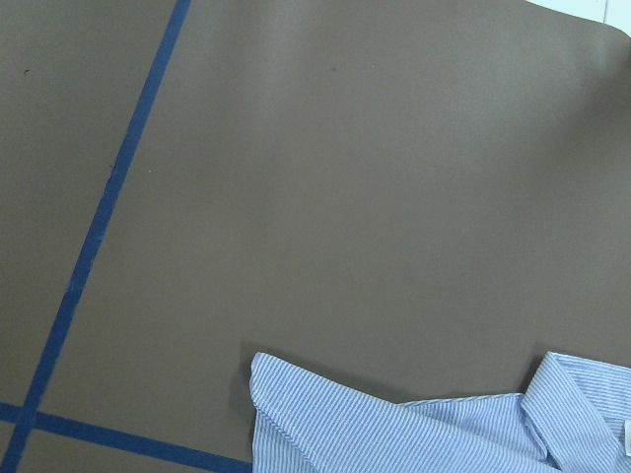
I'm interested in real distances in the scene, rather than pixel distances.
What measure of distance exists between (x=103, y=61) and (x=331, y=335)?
246 millimetres

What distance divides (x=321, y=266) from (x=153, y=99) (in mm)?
165

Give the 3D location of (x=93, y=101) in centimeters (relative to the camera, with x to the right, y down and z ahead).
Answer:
(-15.2, -9.4, 31.1)

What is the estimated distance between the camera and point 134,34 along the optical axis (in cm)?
32.4

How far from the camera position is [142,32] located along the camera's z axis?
0.325 meters

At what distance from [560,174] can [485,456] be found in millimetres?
216

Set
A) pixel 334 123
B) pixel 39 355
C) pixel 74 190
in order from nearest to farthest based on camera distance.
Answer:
pixel 39 355
pixel 74 190
pixel 334 123

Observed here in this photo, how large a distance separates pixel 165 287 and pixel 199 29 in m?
0.188

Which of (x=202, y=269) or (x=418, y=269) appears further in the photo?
(x=418, y=269)

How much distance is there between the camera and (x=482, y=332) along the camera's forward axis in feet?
1.066

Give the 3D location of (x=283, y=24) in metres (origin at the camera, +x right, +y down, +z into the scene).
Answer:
(-0.024, -0.161, 0.344)

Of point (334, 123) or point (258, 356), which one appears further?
point (334, 123)

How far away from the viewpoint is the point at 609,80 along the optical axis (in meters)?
0.380

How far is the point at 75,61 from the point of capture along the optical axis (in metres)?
0.314

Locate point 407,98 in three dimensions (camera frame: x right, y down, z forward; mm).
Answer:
(70, -107, 349)

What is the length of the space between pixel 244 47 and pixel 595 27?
0.297 m

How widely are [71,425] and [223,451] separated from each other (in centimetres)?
9.2

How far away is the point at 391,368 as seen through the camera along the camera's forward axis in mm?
311

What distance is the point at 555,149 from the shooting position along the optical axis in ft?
1.183

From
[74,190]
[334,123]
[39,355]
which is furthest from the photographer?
[334,123]

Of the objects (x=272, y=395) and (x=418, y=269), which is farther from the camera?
(x=418, y=269)

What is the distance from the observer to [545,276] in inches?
13.37

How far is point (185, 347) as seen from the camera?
0.962 feet
